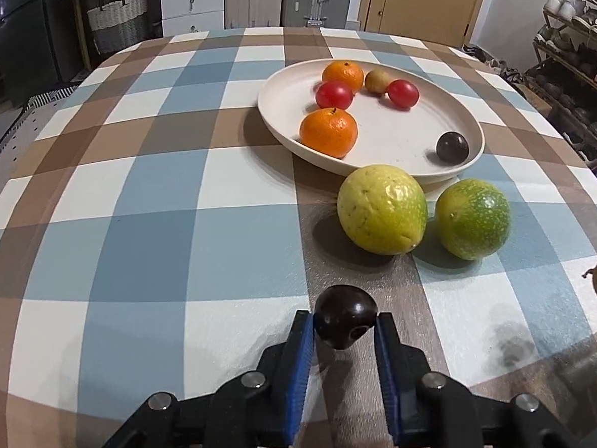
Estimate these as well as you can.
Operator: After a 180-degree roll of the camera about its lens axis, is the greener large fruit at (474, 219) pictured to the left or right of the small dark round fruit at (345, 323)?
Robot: left
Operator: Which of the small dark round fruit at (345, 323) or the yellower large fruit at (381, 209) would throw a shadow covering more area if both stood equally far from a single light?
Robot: the yellower large fruit
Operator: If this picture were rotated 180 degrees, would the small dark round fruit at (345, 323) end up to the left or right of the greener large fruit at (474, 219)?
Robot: right
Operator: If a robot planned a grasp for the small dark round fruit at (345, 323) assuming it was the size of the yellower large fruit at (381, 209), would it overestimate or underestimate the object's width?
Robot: overestimate
